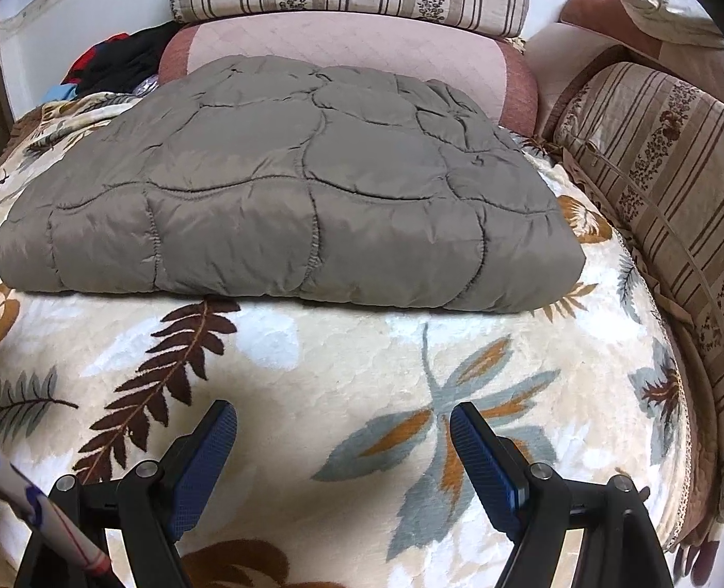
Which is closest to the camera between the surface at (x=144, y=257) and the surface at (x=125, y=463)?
the surface at (x=125, y=463)

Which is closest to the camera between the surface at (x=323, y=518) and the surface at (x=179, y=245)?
the surface at (x=323, y=518)

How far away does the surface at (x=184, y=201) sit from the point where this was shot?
15.2 centimeters

